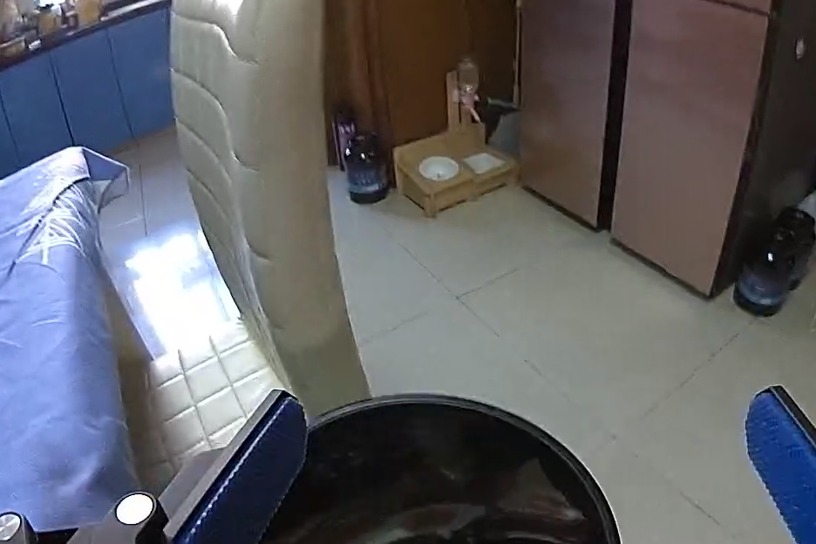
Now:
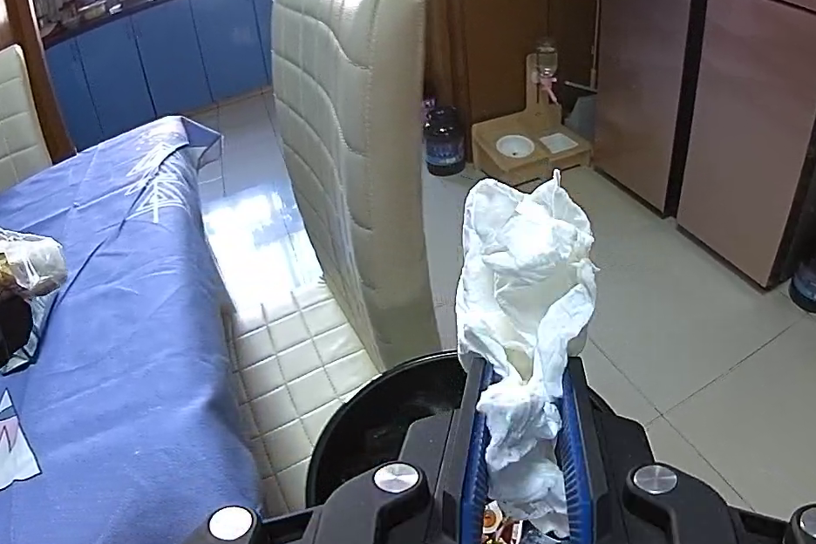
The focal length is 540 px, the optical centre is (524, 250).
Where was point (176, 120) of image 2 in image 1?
[77, 152]
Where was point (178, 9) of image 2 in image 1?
[96, 43]
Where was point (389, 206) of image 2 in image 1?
[289, 229]
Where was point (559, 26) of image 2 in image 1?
[480, 43]
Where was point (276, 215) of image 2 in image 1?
[203, 254]
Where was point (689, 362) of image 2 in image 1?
[636, 379]
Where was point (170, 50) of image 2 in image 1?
[89, 86]
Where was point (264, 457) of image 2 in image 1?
hidden
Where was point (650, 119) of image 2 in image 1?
[577, 131]
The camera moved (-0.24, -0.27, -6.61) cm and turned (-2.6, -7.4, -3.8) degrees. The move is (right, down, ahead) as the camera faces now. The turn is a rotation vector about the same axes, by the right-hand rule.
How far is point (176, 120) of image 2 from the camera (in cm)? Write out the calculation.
In image 1: (77, 152)
Lens distortion: too large to triangulate
Depth by eye ≈ 66.4 cm
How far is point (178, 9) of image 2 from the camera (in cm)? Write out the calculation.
In image 1: (96, 43)
Lens distortion: too large to triangulate
Depth by eye ≈ 238.2 cm
